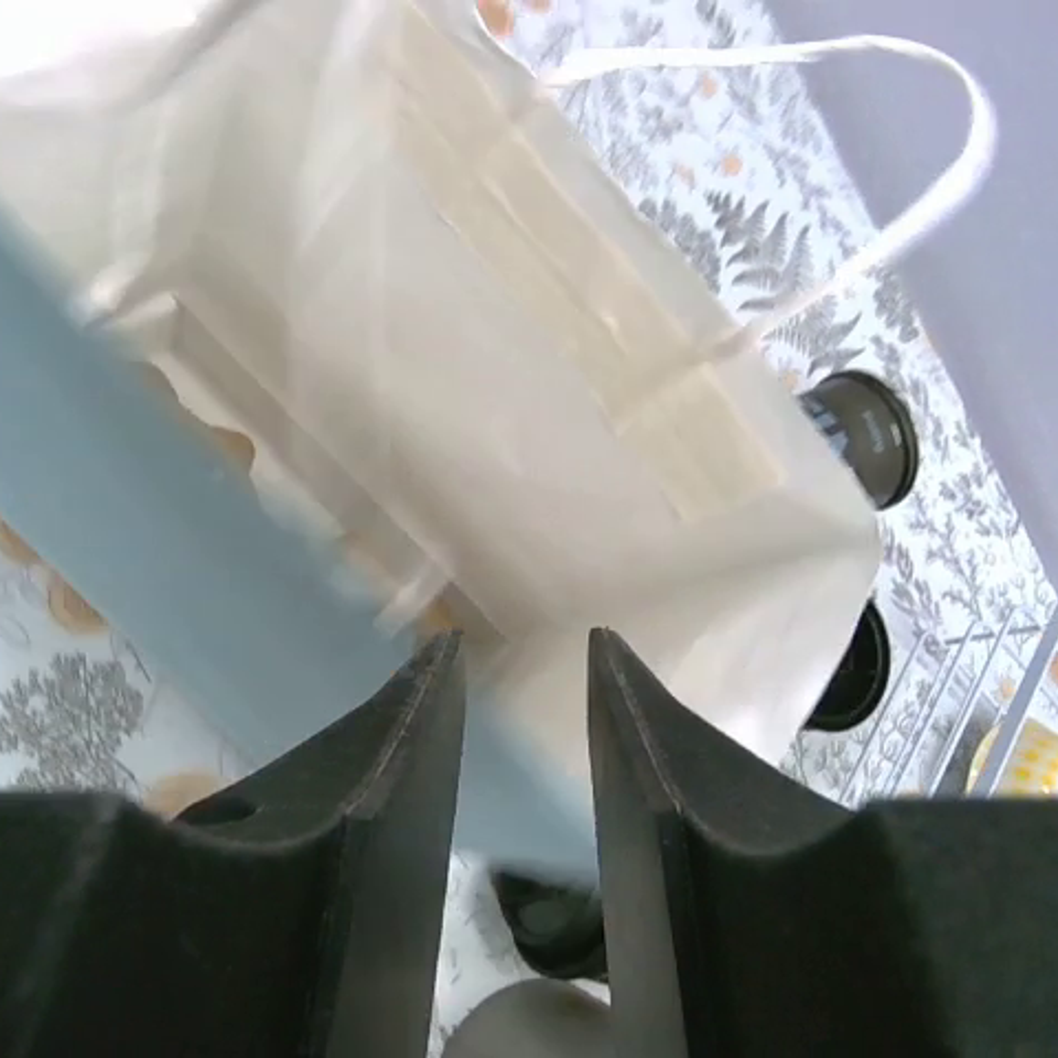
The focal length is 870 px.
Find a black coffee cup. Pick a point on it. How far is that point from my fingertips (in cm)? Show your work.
Where the fingertips would meet: at (524, 650), depth ~ 14.9 cm
Black coffee cup: at (862, 417), depth ~ 48.8 cm
Forward = object depth - fingertip depth = 48.8 - 14.9 = 33.9 cm
Right of the fingertips ~ 18.8 cm
Down from the fingertips ~ -8.7 cm
Total distance = sqrt(forward**2 + right**2 + down**2) = sqrt(33.9**2 + 18.8**2 + (-8.7)**2) = 39.7 cm
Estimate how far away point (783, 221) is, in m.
0.603
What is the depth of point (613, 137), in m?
0.550
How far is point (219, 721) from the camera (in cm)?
38.1
